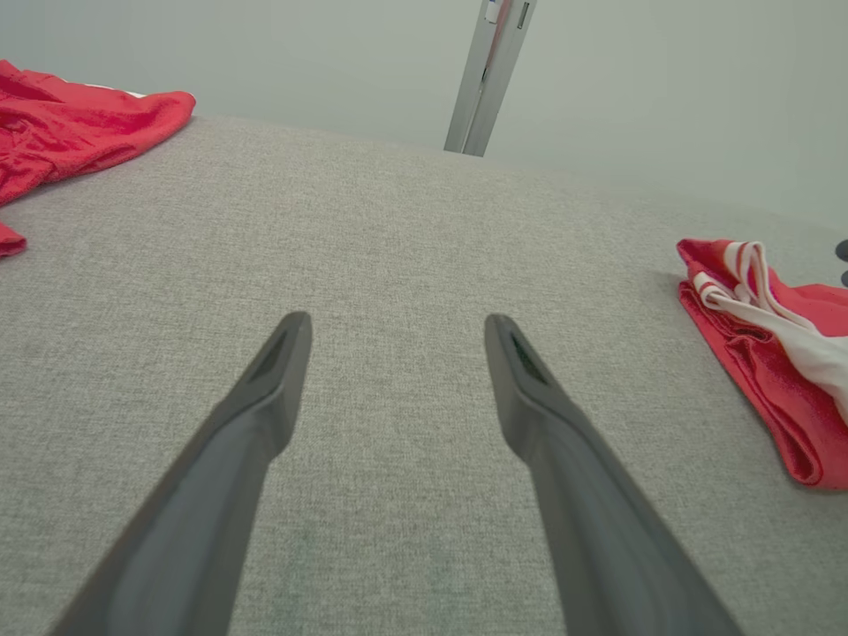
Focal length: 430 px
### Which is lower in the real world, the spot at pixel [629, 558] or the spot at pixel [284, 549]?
The spot at pixel [284, 549]

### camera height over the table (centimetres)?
About 17.2 centimetres

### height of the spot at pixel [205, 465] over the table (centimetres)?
About 10.3 centimetres

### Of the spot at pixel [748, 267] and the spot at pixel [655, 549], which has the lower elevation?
The spot at pixel [748, 267]

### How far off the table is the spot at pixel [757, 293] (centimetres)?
About 2.9 centimetres

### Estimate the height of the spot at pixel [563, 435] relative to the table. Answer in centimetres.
About 11.1 centimetres

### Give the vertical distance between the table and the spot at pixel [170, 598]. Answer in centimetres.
About 10.4 centimetres

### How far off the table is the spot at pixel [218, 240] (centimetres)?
About 0.0 centimetres

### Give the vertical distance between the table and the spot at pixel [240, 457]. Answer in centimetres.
About 10.1 centimetres

